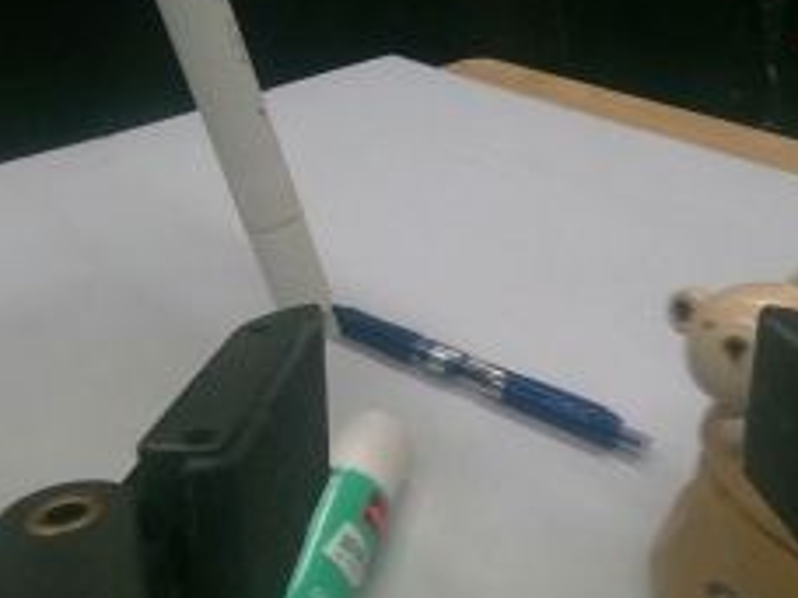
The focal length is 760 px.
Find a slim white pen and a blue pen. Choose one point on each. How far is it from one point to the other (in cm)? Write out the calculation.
Slim white pen: pixel (218, 71), depth ≈ 14.8 cm
Blue pen: pixel (558, 407), depth ≈ 26.1 cm
Difference in the image plane ≈ 11.3 cm
Depth difference = 26.1 - 14.8 = 11.3 cm
Total distance = √(difference in the image plane² + depth difference²) = √(11.3² + 11.3²) = 16.0 cm
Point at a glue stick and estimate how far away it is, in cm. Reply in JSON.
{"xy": [351, 522], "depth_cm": 20.4}
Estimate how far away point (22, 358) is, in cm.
30.6
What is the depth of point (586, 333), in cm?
31.1
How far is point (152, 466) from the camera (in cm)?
6.8
